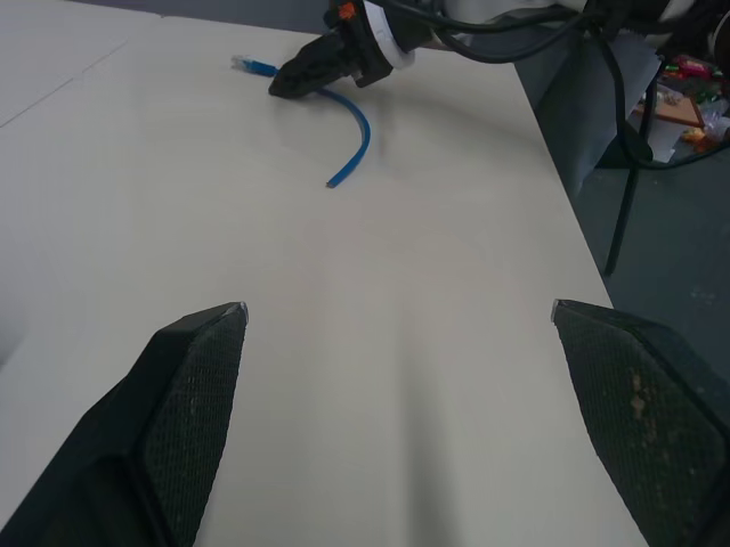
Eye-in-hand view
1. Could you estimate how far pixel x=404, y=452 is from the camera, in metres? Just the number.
0.195
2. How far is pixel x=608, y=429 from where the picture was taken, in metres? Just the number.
0.079
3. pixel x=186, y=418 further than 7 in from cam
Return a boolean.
false
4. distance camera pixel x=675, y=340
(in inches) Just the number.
2.8
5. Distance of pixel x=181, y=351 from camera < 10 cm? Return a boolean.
true
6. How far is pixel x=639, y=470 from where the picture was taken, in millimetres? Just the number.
71
